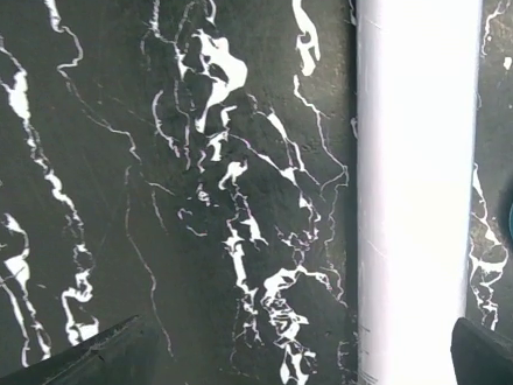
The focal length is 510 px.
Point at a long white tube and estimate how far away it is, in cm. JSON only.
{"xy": [420, 18], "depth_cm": 24.8}
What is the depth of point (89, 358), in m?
0.107
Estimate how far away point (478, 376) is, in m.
0.130
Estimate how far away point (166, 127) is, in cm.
31.3
